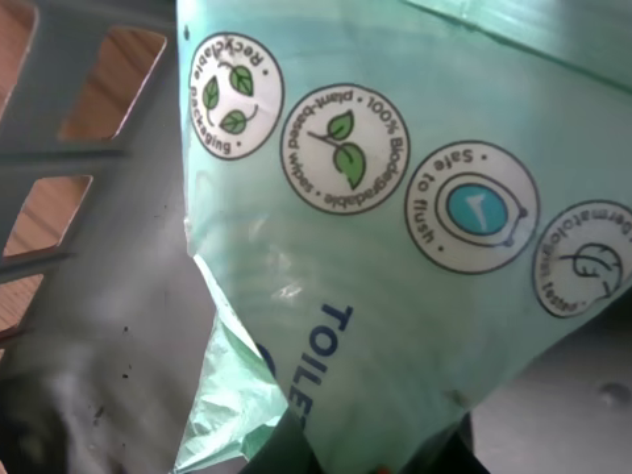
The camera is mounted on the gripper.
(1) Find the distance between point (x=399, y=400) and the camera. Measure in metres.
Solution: Roughly 0.068 m.
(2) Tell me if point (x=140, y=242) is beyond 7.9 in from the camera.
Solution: No.
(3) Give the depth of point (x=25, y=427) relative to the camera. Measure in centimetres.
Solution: Roughly 16.4 cm.
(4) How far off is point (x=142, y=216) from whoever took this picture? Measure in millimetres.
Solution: Roughly 121 mm.
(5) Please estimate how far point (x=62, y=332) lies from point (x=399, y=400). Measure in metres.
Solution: Roughly 0.121 m.
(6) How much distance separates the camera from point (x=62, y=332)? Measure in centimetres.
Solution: Roughly 14.4 cm.
